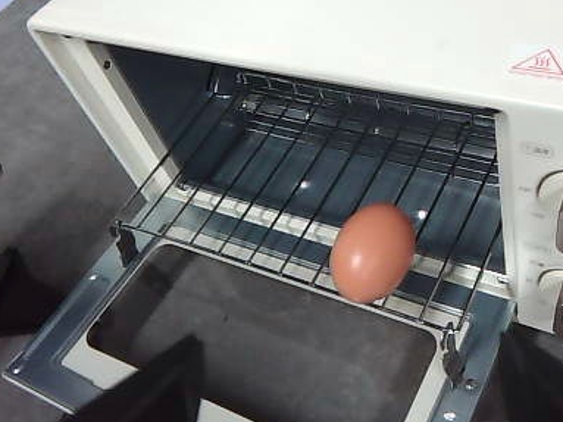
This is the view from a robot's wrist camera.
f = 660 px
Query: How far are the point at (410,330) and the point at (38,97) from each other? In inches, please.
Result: About 19.9 inches.
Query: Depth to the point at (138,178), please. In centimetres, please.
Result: Around 50.8 centimetres.
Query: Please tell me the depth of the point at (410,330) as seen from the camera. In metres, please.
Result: Somewhere near 0.434 metres.
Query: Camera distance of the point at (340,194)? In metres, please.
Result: I'd say 0.510 metres.
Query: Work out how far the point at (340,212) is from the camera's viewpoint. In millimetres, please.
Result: The point at (340,212) sits about 496 millimetres away.
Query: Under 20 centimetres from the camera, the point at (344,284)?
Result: No.
